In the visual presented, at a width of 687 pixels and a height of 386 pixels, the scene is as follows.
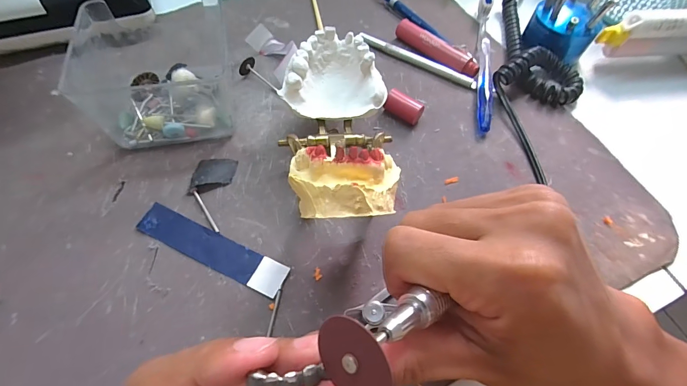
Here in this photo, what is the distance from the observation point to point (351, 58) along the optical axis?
249 millimetres

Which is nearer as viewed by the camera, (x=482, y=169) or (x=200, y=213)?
(x=200, y=213)

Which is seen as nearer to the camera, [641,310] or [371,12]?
[641,310]

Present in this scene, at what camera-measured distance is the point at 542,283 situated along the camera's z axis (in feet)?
0.354

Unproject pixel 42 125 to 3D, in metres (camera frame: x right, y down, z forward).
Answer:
(-0.229, -0.052, 0.266)

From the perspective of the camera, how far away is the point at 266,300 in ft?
0.683

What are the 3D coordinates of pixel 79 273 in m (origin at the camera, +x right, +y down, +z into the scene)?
(-0.159, 0.048, 0.211)

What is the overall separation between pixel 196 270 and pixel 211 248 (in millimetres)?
15

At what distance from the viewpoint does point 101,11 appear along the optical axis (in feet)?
0.833

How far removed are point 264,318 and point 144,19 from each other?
27.9cm

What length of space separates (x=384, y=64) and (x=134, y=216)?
0.783ft

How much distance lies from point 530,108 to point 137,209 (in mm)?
322

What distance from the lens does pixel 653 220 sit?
25.2 cm

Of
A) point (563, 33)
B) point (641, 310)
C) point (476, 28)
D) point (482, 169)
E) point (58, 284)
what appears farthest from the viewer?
point (476, 28)

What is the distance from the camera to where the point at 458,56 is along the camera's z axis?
309 mm

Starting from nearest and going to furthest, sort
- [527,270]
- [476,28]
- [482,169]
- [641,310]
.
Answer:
1. [527,270]
2. [641,310]
3. [482,169]
4. [476,28]

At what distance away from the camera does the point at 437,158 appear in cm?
27.1

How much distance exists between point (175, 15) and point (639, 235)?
42.7cm

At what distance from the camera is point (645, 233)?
0.808ft

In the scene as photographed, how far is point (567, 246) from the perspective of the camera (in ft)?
0.393

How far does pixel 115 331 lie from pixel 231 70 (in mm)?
213

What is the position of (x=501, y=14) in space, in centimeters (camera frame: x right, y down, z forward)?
(16.9, -19.1, 37.4)

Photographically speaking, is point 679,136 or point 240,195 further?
point 679,136
